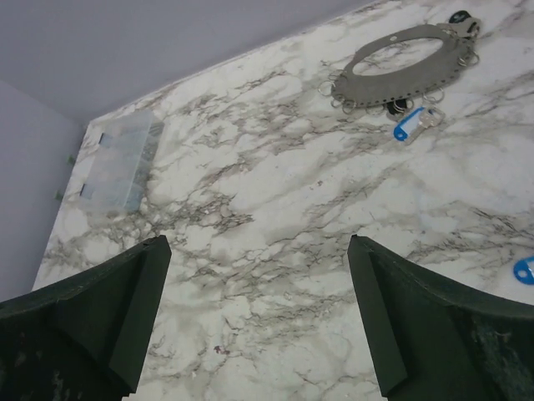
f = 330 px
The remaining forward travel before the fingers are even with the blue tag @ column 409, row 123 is 23.8 cm.
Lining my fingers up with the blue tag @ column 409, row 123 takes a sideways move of 17.2 cm right.
